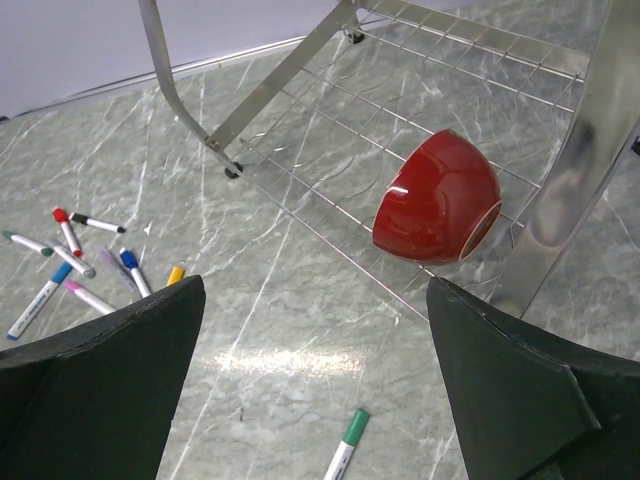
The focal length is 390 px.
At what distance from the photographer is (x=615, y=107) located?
0.384ft

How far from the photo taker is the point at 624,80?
0.110 meters

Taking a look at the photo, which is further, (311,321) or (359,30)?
(359,30)

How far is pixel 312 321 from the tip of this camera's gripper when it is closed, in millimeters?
270

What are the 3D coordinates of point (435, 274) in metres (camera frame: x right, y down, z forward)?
(0.108, 0.036, 0.391)

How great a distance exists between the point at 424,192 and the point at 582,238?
0.618 ft

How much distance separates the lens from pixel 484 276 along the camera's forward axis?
1.227ft

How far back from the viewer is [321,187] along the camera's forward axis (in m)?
0.477

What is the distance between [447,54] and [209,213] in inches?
14.54

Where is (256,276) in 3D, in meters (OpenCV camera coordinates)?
(-0.082, 0.044, 0.454)

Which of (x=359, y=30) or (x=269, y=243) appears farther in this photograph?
(x=359, y=30)

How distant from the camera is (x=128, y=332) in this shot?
9.7 centimetres

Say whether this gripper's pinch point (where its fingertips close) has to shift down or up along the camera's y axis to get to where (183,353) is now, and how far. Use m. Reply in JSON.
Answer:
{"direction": "down", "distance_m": 0.021}

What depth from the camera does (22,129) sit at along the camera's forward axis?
2.505 feet

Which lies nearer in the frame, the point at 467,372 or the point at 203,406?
the point at 467,372

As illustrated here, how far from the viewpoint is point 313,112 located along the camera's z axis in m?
0.532

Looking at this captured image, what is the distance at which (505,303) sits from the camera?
206 mm

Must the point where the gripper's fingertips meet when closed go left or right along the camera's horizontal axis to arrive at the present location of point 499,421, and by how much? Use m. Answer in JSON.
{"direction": "right", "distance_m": 0.044}

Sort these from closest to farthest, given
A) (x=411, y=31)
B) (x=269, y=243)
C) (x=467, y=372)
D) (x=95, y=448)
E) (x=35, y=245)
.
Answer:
(x=95, y=448)
(x=467, y=372)
(x=269, y=243)
(x=411, y=31)
(x=35, y=245)

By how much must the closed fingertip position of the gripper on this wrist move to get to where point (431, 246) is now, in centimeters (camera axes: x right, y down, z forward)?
(8.3, -1.2, 14.5)

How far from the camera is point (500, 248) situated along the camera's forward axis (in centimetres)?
37.9

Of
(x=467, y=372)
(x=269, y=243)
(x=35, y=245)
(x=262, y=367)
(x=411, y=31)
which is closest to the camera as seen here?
(x=467, y=372)

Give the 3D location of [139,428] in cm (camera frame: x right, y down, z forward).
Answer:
(-4.9, 5.0, 10.2)

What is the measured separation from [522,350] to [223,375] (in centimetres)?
38.9

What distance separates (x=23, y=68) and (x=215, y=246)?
22.79 inches

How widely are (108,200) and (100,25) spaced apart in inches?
11.51

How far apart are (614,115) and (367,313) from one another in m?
0.303
